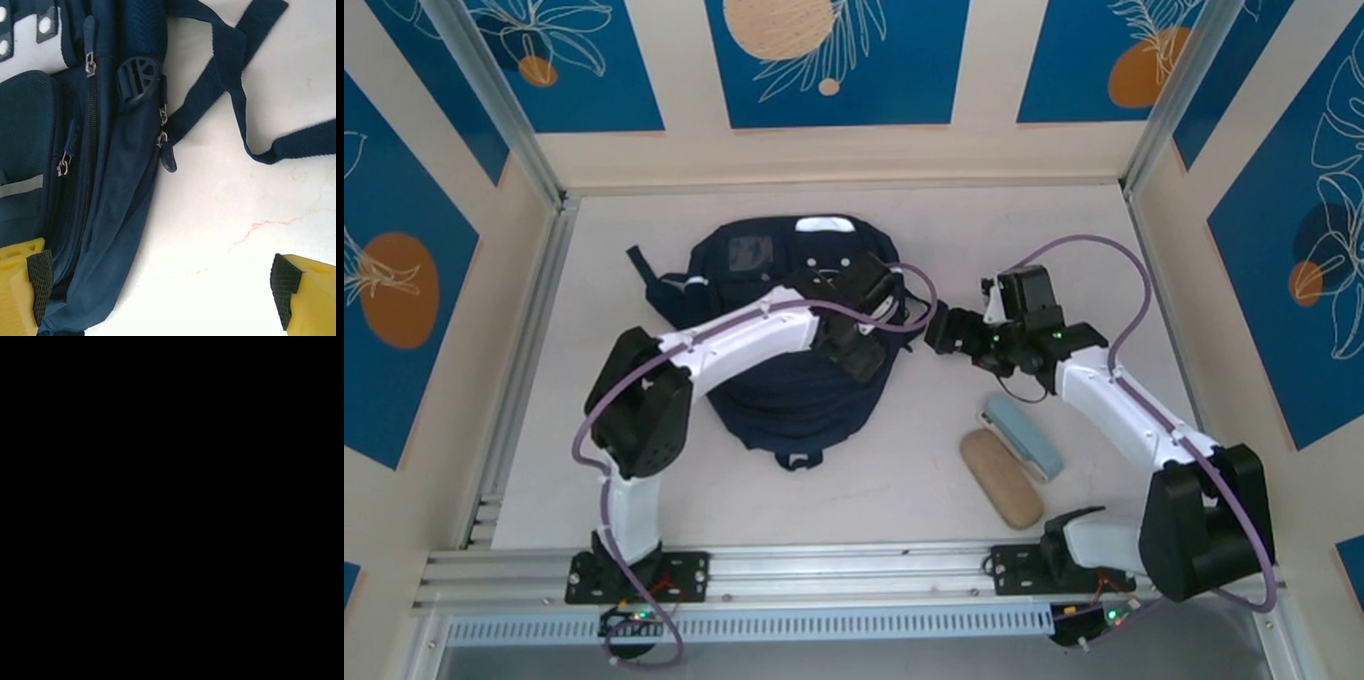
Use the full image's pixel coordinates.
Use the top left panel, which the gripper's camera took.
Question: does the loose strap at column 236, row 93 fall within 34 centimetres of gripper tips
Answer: Yes.

